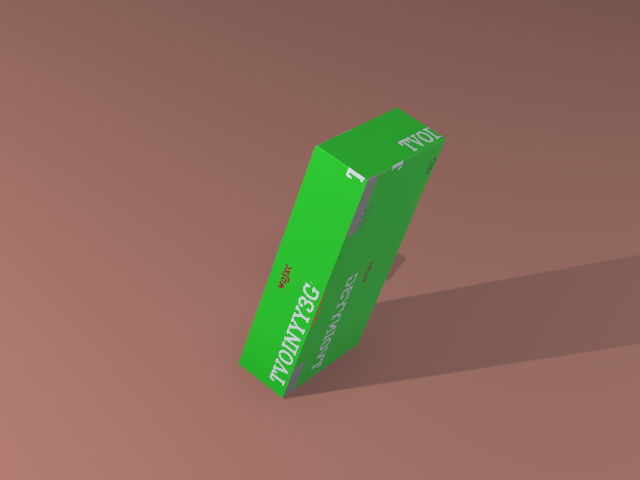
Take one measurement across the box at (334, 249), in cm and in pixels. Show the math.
Actual span ≈ 20.0 cm
Edge pixels: (274, 391), (394, 109)
Apparent span = √((394 − 274)² + (391 − 109)²) = 306 px
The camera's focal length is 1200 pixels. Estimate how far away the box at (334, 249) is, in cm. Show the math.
Distance from the camera = focal length × actual span / apparent span = 1200 × 20.0 / 306 = 78.4 cm
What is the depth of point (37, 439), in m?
0.701
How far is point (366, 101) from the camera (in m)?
1.140
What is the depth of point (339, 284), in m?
0.749
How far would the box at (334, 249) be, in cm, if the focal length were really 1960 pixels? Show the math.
Distance from the camera = focal length × actual span / apparent span = 1960 × 20.0 / 306 = 128.1 cm
